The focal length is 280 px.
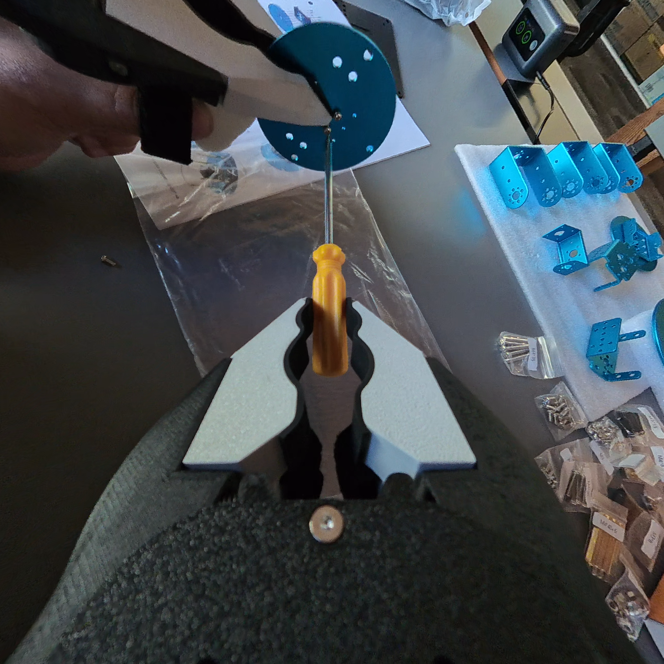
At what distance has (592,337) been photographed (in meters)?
0.278

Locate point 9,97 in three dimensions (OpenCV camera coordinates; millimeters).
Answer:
(-135, -98, 116)

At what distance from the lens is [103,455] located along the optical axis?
147 mm

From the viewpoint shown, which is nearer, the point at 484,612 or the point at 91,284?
the point at 484,612

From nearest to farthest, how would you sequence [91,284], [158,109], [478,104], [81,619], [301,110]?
[81,619] → [158,109] → [301,110] → [91,284] → [478,104]

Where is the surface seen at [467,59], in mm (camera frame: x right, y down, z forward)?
(184, -369, 377)

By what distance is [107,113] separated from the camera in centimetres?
12.5

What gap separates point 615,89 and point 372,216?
4.033m

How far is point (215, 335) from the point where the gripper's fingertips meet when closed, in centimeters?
8.2

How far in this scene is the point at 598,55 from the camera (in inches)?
104.82

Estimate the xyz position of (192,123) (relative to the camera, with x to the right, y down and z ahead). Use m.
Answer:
(-0.068, -0.102, 0.136)

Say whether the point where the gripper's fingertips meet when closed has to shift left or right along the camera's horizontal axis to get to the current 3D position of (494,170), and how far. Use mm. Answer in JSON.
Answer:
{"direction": "right", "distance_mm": 182}

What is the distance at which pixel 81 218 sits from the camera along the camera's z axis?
177mm

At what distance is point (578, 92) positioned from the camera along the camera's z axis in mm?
2274

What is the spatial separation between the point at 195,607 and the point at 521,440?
0.261 metres

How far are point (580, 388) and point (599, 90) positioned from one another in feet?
12.166

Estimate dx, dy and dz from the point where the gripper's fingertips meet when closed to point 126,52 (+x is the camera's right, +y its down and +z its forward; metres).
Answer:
(-0.071, -0.082, -0.055)

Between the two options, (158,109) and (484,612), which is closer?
(484,612)

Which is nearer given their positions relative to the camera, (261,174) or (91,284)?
(91,284)

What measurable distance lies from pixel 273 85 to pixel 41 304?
0.172 m

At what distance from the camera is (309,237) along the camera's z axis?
22.4cm

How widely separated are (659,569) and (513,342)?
21.6 cm

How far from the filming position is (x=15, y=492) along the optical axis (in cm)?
13.4

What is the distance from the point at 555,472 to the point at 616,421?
0.099 metres

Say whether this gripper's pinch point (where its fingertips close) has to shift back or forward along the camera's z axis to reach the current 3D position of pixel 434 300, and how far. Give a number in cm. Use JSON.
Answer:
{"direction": "forward", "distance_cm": 9.1}

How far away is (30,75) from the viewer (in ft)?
0.366

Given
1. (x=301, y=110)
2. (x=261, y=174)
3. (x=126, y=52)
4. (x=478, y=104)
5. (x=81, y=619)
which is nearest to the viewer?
(x=81, y=619)
